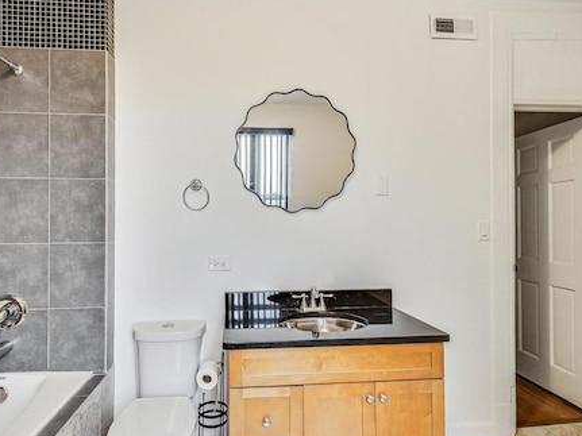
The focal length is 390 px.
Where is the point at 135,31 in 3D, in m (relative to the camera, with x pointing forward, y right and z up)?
(2.05, -0.81, 0.96)

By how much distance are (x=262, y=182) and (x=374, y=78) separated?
0.86m

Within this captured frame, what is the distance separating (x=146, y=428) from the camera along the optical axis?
4.74 ft

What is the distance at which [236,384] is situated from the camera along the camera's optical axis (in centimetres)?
146

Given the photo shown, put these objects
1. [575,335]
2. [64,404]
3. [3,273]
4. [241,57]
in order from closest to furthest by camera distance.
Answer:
[64,404] → [3,273] → [241,57] → [575,335]

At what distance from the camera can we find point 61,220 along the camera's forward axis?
1807 mm

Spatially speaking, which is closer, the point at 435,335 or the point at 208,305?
the point at 435,335

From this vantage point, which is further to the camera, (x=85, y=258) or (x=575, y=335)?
(x=575, y=335)

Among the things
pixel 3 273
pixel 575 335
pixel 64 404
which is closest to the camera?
pixel 64 404

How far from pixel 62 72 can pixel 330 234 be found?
1.55 metres

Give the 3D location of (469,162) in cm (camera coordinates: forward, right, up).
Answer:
(234, 100, 31)

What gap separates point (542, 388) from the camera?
2960 millimetres

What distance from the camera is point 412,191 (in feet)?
7.47

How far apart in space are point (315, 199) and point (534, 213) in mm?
1896

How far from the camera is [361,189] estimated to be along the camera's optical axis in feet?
7.28

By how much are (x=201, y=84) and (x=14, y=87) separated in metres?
0.88

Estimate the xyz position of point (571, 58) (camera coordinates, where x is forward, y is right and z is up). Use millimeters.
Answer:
(2492, 1623, 920)

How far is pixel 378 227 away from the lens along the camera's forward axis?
2229 millimetres

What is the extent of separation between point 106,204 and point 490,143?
2113mm

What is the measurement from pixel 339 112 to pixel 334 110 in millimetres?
33

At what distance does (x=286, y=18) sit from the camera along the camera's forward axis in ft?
7.20

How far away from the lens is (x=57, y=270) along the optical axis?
1.79 metres
